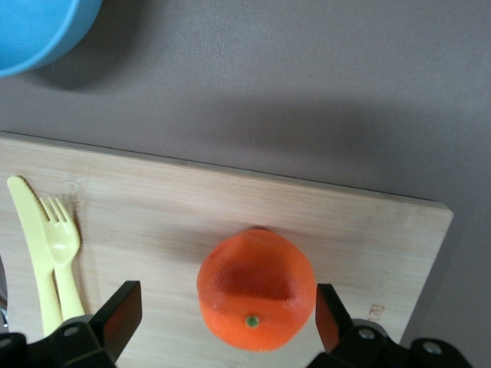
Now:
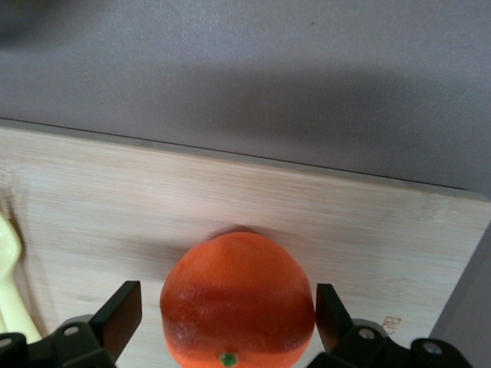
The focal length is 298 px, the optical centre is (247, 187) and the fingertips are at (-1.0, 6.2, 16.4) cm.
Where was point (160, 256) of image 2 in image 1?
[189, 251]
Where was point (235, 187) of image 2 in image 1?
[251, 196]
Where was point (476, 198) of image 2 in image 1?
[438, 207]
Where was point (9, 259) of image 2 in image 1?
[71, 252]
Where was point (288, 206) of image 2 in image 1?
[292, 212]
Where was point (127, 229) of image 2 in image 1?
[165, 229]
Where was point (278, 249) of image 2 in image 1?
[284, 243]
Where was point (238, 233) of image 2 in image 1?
[254, 230]
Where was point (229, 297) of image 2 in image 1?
[250, 277]
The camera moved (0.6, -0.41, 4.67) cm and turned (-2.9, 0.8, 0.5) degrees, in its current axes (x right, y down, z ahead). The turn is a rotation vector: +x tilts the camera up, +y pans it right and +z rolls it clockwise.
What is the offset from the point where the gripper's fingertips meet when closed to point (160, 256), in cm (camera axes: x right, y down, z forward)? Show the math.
Match in image 1: (189, 251)
Lens distortion: small
Corrected for the turn = (189, 251) rotated by (2.9, -0.8, -0.5) degrees = (186, 236)
Disparity in x = 186 - 160 = 26 px
Pixels from centre = 186 - 247 = -61 px
Depth = (focal length * move right - pixels from centre * move ahead) / disparity = (298 * 0.6 - (-61) * 4.67) / 26 = (178.8 - (-284.87)) / 26 = 463.67 / 26 = 17.8 cm
Right of the camera = (x - centre x) * depth / focal length = (160 - 247) * 17.8 / 298 = -5.2 cm
Down from the camera = (y - centre y) * depth / focal length = (256 - 187) * 17.8 / 298 = 4.1 cm
Offset = (right, down, depth) - fingertips = (-5.2, 4.1, 17.8) - (-1.0, 6.2, 16.4) = (-4.2, -2.1, 1.4) cm
Between the fingers? no
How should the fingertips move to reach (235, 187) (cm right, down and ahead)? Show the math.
Match in image 1: (251, 196)
Lens distortion: small
Corrected for the turn = (251, 196) rotated by (2.9, -0.8, -0.5) degrees = (247, 181)
Disparity in x = 247 - 235 = 12 px
Pixels from centre = 247 - 247 = 0 px
Depth = (focal length * move right - pixels from centre * move ahead) / disparity = (298 * 0.6 - 0 * 4.67) / 12 = (178.8 - 0) / 12 = 178.8 / 12 = 14.9 cm
Right of the camera = (x - centre x) * depth / focal length = (235 - 247) * 14.9 / 298 = -0.6 cm
Down from the camera = (y - centre y) * depth / focal length = (187 - 187) * 14.9 / 298 = 0.0 cm
Offset = (right, down, depth) - fingertips = (-0.6, 0.0, 14.9) - (-1.0, 6.2, 16.4) = (0.4, -6.2, -1.5) cm
Between the fingers? no
